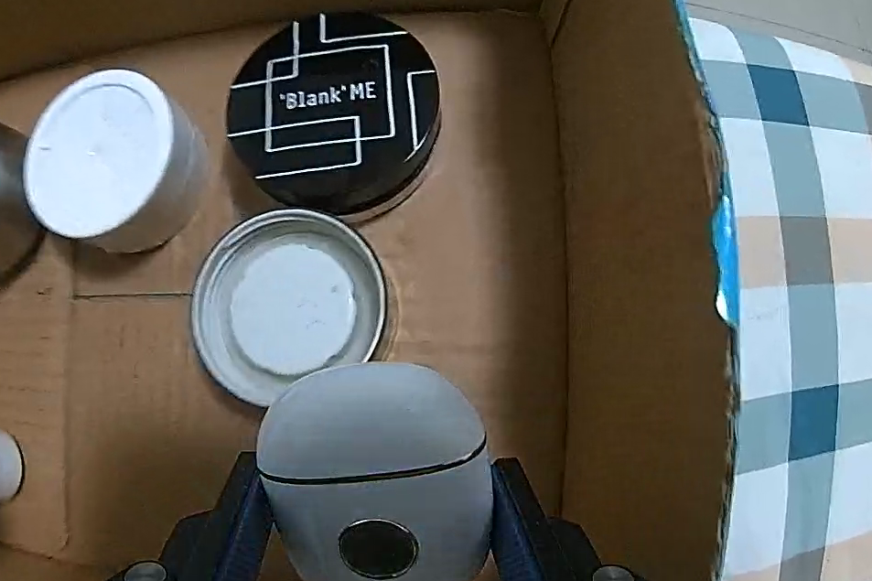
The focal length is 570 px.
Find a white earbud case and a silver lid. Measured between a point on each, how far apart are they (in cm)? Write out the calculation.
White earbud case: pixel (378, 482), depth ≈ 9.1 cm
Silver lid: pixel (291, 308), depth ≈ 17.6 cm
Offset in the image plane ≈ 4.1 cm
Depth offset = 17.6 - 9.1 = 8.5 cm
Straight-line distance = √(offset in the image plane² + depth offset²) = √(4.1² + 8.5²) = 9.4 cm
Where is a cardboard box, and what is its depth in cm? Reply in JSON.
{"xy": [639, 217], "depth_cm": 12.4}
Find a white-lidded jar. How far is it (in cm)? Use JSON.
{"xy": [103, 157], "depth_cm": 17.7}
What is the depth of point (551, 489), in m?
0.189
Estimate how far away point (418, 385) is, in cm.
9.3
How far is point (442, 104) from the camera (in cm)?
19.9
